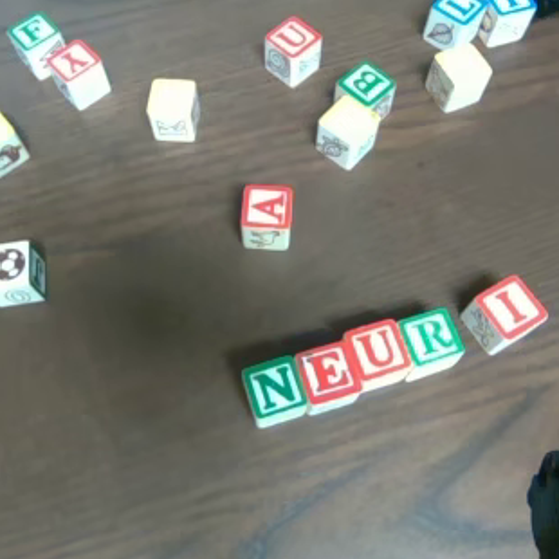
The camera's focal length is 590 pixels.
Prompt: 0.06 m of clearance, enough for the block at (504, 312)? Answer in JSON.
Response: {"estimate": true}

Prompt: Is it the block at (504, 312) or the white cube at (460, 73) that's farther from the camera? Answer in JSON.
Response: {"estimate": "white cube"}

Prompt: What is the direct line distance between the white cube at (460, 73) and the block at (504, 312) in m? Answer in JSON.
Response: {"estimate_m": 0.170}

